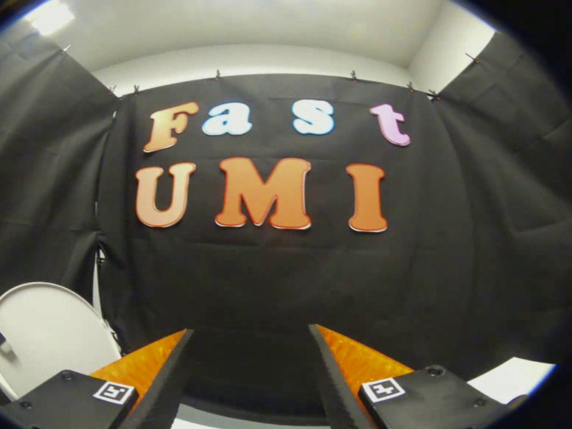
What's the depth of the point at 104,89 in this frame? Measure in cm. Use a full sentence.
The estimated depth of the point at 104,89 from the camera is 104.5 cm.
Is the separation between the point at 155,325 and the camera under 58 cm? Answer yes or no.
No
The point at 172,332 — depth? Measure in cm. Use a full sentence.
In this image, the depth of the point at 172,332 is roughly 92.9 cm.
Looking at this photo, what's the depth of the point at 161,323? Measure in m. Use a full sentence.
In camera coordinates, the point at 161,323 has a depth of 0.942 m.
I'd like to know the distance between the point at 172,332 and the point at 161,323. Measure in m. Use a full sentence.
The point at 161,323 lies at a distance from the point at 172,332 of about 0.081 m.
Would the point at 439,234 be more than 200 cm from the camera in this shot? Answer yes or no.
No
